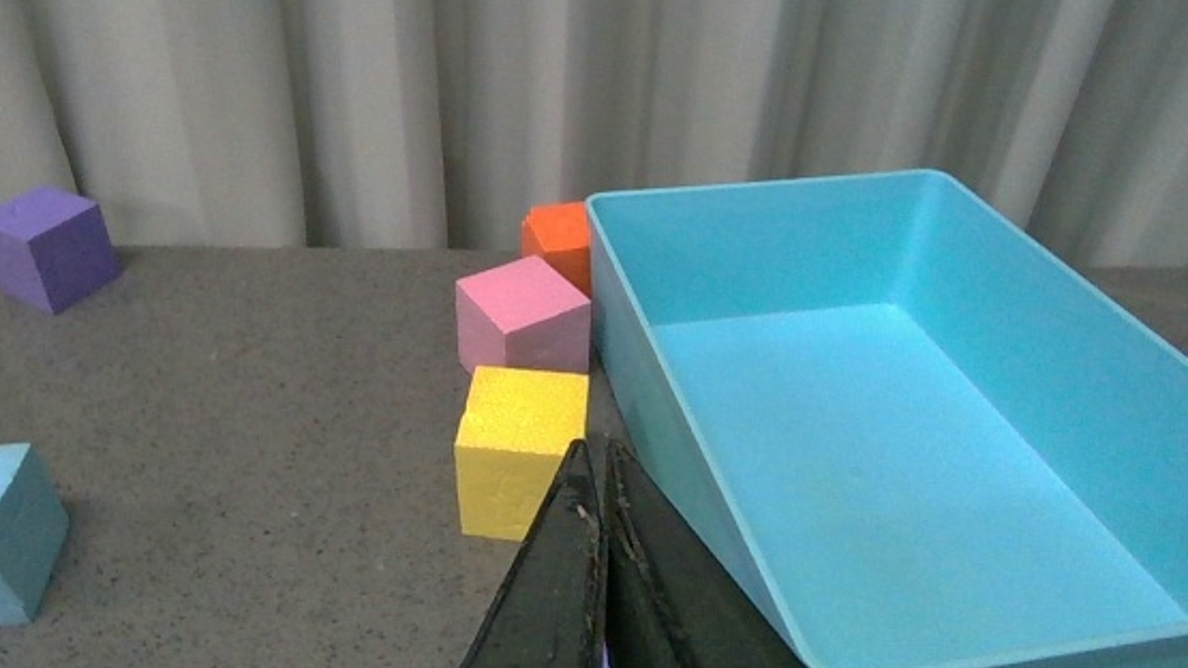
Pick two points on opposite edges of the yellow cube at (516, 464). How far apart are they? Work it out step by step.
Real span ≈ 8.4 cm
Edge pixels: (509, 540), (526, 370)
Apparent span = √((526 - 509)² + (540 - 370)²) = 171 px
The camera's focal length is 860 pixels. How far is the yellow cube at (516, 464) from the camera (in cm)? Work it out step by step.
Distance = focal length · real span / apparent span = 860 · 8.4 / 171 = 42.2 cm
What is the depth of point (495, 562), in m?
0.412
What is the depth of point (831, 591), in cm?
39.7
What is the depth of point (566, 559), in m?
0.078
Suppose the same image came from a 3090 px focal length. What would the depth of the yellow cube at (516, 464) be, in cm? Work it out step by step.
Distance = focal length · real span / apparent span = 3090 · 8.4 / 171 = 151.8 cm
